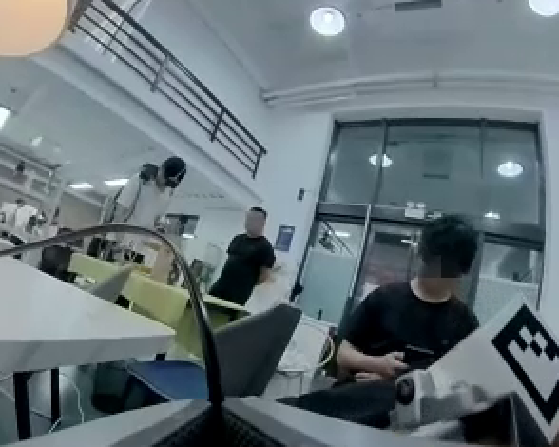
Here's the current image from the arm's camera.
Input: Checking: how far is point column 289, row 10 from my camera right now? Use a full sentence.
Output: Judging by eye, point column 289, row 10 is 14.1 ft from the camera.
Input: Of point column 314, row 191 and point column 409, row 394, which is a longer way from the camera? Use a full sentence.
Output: Seen from the camera, of point column 314, row 191 and point column 409, row 394 the further one is point column 314, row 191.
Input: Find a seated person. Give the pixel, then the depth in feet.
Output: column 426, row 309, 3.4 ft
